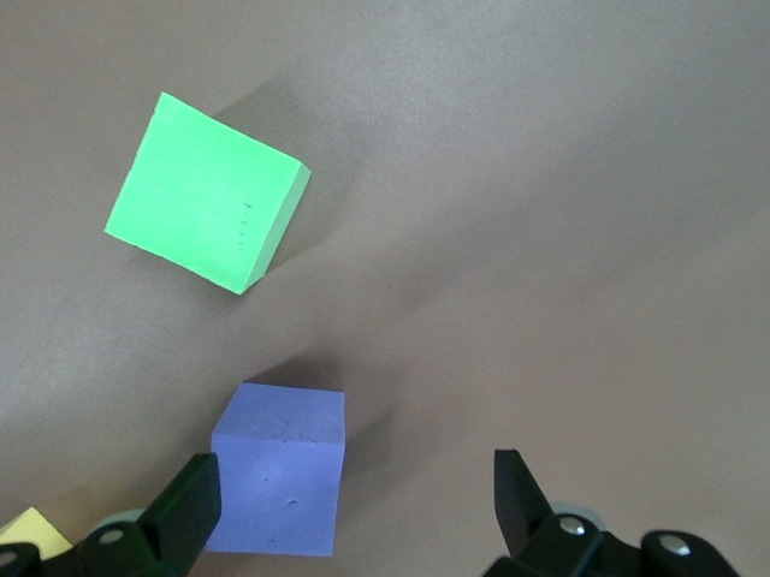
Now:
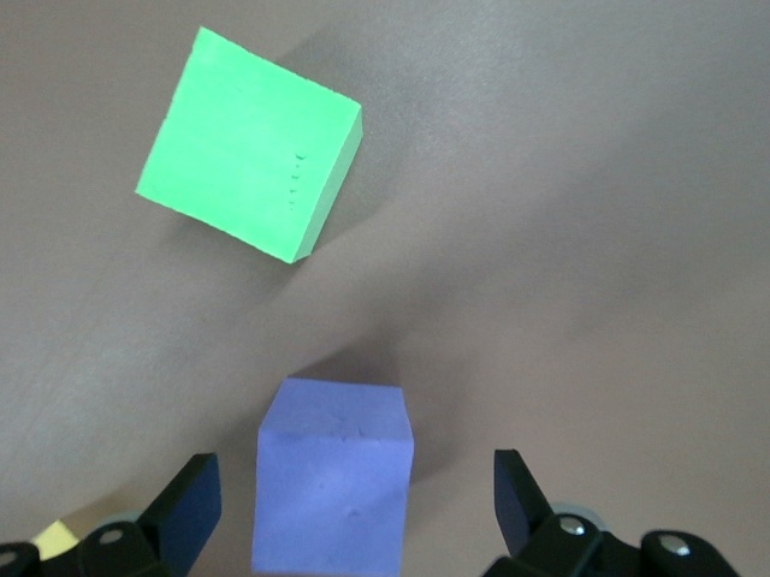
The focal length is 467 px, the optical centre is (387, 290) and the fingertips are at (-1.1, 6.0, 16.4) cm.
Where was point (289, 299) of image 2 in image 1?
[244, 314]
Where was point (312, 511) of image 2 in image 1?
[257, 501]
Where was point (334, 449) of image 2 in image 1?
[277, 449]
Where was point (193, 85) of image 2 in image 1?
[155, 142]
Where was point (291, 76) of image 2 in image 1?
[242, 136]
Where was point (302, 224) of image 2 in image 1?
[250, 261]
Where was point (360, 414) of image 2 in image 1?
[302, 417]
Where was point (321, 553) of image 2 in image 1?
[265, 536]
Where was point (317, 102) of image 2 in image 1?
[263, 159]
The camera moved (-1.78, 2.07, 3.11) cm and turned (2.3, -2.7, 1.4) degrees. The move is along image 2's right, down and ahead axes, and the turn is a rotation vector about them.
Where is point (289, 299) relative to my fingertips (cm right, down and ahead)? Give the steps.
Same point in image 1: (244, 314)
Lens distortion: small
Without the rotation = (244, 314) rotated by (-2.3, 2.7, -1.4) degrees = (268, 336)
Parallax in y = 336 − 299 = 37 px
Pixels from centre = 336 − 290 = 46 px
Depth = (focal length × move down − pixels from centre × move ahead) / parallax = (467 × 2.07 − 46 × 3.11) / 37 = (966.69 − 143.06) / 37 = 823.63 / 37 = 22.3 cm
Right of the camera = (x − centre x) × depth / focal length = (289 − 387) × 22.3 / 467 = -4.7 cm
Down from the camera = (y − centre y) × depth / focal length = (299 − 290) × 22.3 / 467 = 0.4 cm
Offset = (right, down, depth) − fingertips = (-4.7, 0.4, 22.3) − (-1.1, 6.0, 16.4) = (-3.6, -5.6, 5.9) cm
Would closing now pinch that exact spot? no
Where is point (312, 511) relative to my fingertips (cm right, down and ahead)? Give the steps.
Same point in image 1: (257, 501)
Lens distortion: small
Without the rotation = (257, 501) rotated by (-2.3, 2.7, -1.4) degrees = (284, 524)
Parallax in x = 284 − 312 = -28 px
Pixels from centre = 284 − 387 = -103 px
Depth = (focal length × move right − pixels from centre × move ahead) / parallax = (467 × (-1.78) − (-103) × 3.11) / (-28) = (-831.26 − (-320.33)) / (-28) = -510.93 / (-28) = 18.2 cm
Right of the camera = (x − centre x) × depth / focal length = (312 − 387) × 18.2 / 467 = -2.9 cm
Down from the camera = (y − centre y) × depth / focal length = (511 − 290) × 18.2 / 467 = 8.6 cm
Offset = (right, down, depth) − fingertips = (-2.9, 8.6, 18.2) − (-1.1, 6.0, 16.4) = (-1.8, 2.6, 1.8) cm
Would closing now pinch that exact spot? no
